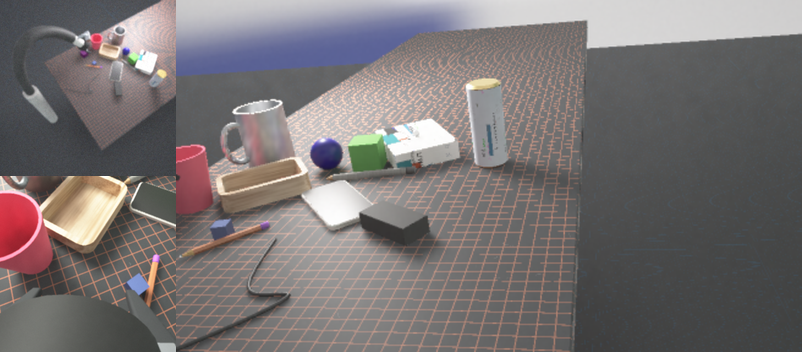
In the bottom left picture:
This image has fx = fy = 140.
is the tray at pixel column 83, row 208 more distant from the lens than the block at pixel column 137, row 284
yes
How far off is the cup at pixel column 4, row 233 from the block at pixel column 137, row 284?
17.8 centimeters
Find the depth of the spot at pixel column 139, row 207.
22.5 centimeters
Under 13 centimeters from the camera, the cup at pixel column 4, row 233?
no
